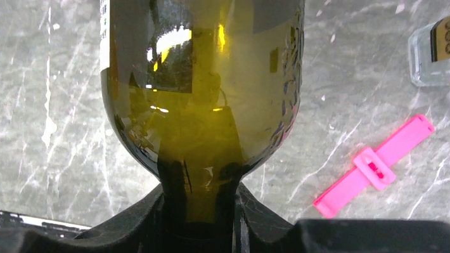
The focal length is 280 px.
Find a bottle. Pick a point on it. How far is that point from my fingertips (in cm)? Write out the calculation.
Where the fingertips would meet: at (204, 185), depth ≈ 14.9 cm
Bottle: at (201, 56), depth ≈ 7.5 cm
Forward = object depth - fingertip depth = 7.5 - 14.9 = -7.4 cm
Right of the fingertips ≈ 0.2 cm
Down from the fingertips ≈ -4.4 cm
Total distance = √(forward² + right² + down²) = √((-7.4)² + 0.2² + (-4.4)²) = 8.6 cm
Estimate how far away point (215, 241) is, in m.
0.10
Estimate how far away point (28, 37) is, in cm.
33.9
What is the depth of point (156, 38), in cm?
7.6
